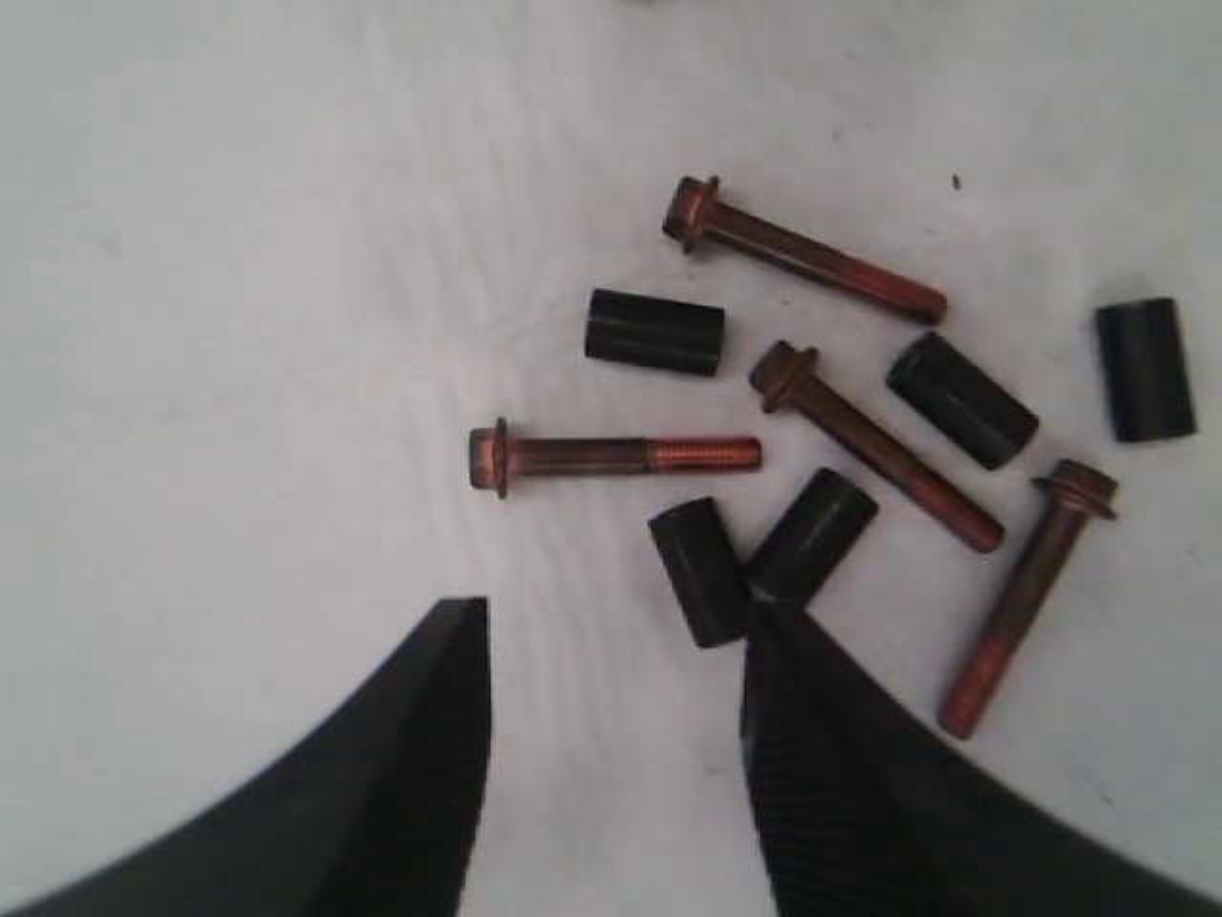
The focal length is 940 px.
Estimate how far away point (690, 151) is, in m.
0.259
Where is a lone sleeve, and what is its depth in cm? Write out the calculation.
Pixel: (1146, 369)
Endpoints: (1133, 303), (1156, 440)
Apparent size = √((1156 − 1133)² + (440 − 303)²) = 139 px
Real size ≈ 3.6 cm
Depth = focal length × real size ÷ apparent size = 940 × 3.6 ÷ 139 = 24.3 cm
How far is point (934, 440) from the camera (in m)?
0.256
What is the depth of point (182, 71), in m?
0.254
